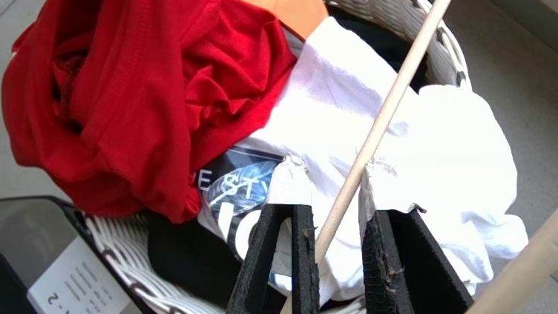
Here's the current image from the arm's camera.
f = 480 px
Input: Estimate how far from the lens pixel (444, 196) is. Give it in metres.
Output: I'd estimate 0.304 metres.
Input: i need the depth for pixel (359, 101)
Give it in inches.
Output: I'd say 11.7 inches.
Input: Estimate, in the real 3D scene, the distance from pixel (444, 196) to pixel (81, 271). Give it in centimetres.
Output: Best guess: 39.9 centimetres.
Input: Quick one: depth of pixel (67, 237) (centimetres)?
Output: It's roughly 53.9 centimetres from the lens.
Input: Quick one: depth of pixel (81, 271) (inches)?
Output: Approximately 20.6 inches.
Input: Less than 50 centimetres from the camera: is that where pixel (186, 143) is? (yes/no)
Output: yes
